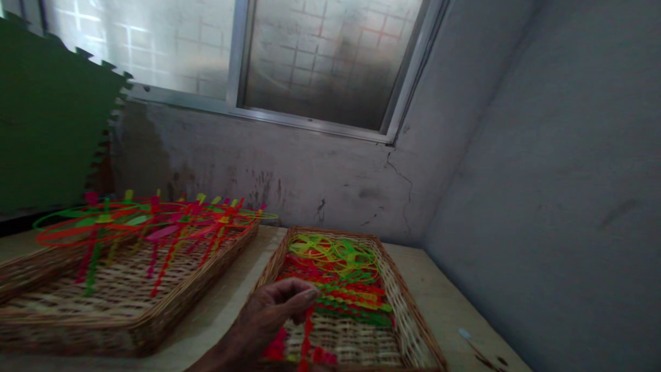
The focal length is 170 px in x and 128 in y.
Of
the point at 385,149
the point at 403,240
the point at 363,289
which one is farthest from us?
the point at 403,240

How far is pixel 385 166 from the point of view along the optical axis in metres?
0.674

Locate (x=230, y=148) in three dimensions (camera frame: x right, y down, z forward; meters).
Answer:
(-0.372, -0.186, 0.650)

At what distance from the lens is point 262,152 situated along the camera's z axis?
2.139 ft

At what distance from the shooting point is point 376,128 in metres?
0.738

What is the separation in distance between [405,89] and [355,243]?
2.618ft

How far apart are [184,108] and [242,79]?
0.835ft

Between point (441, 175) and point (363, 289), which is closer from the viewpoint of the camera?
point (363, 289)

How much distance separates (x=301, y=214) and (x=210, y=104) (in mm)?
653

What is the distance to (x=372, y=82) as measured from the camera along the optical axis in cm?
67.7

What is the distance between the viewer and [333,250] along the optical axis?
1.688 ft

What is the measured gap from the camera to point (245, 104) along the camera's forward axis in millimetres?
722

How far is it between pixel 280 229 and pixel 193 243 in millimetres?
289

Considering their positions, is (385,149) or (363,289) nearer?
(363,289)

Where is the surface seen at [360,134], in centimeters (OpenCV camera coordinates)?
(12.3, -27.8, 67.2)

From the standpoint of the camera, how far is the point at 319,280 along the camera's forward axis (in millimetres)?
414

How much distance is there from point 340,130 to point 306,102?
0.226 m

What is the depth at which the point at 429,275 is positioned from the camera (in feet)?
1.819

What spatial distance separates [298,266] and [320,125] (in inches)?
25.45

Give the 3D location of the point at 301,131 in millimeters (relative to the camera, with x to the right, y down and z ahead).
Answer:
(-104, -270, 627)

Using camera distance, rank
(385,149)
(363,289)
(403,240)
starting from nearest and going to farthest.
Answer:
1. (363,289)
2. (385,149)
3. (403,240)

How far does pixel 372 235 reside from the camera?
1.988 feet
